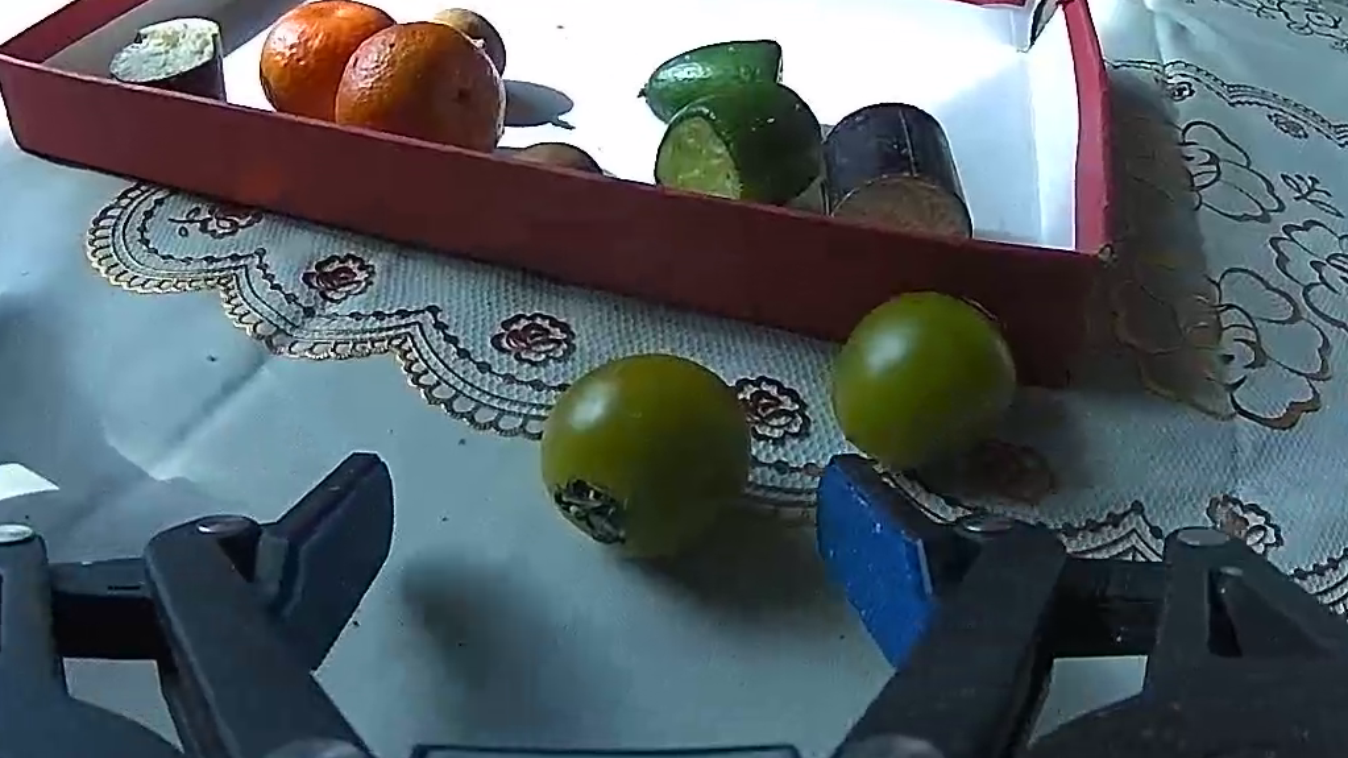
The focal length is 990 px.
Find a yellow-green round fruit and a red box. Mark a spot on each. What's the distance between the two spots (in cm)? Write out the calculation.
Yellow-green round fruit: at (647, 444), depth ~ 15.5 cm
Red box: at (808, 272), depth ~ 20.5 cm
Gap across the image ~ 4.4 cm
Depth gap = 20.5 - 15.5 = 5.0 cm
Total distance = sqrt(gap across the image**2 + depth gap**2) = sqrt(4.4**2 + 5.0**2) = 6.7 cm
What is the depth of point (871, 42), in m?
0.346
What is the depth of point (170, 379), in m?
0.202
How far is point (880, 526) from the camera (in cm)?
10.7
